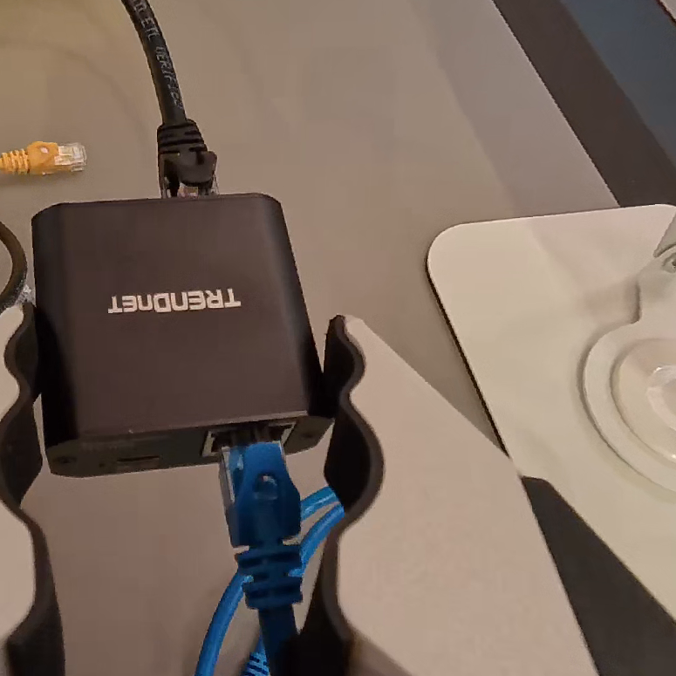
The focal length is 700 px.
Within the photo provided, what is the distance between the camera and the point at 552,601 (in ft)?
0.261

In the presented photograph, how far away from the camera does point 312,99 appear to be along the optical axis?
1.343 feet

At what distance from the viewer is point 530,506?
9.3 cm

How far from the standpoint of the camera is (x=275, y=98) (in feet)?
1.318

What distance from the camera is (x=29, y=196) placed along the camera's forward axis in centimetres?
32.0

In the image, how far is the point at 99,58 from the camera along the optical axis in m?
0.383
